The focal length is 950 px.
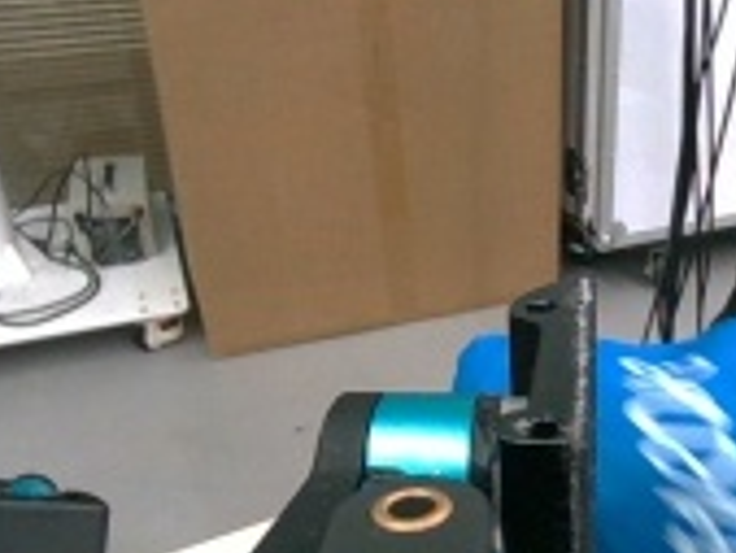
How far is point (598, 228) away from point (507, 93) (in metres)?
0.355

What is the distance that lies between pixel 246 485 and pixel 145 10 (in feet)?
2.554

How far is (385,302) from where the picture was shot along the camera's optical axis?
1968mm

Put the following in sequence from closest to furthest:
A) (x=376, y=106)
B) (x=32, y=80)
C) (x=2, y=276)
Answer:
(x=376, y=106), (x=2, y=276), (x=32, y=80)

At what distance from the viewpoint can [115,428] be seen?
1.751 m

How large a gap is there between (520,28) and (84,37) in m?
1.048

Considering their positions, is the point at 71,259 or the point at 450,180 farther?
the point at 71,259

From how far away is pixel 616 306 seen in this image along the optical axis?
1947 mm

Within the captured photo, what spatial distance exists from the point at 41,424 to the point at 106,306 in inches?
10.72

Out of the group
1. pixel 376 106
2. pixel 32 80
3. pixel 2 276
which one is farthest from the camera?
pixel 32 80

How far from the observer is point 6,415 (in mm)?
1824

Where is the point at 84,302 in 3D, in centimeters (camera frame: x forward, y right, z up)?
(198.0, -52.2, -5.3)

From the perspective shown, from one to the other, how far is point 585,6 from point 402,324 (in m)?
0.738

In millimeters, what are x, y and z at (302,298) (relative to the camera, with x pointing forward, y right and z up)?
(1920, -116, -44)

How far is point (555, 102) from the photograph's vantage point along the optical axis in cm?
190.6

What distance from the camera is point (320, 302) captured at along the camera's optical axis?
76.13 inches

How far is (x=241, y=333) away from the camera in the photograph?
1.915 meters

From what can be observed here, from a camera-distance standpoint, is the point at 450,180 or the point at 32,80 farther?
the point at 32,80

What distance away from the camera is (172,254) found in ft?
7.018

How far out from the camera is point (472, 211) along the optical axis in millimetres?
1945

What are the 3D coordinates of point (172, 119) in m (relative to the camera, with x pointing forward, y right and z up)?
(1.739, -0.317, 0.264)

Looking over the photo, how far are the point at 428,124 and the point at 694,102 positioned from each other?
0.791 metres

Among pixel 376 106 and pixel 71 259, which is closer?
pixel 376 106
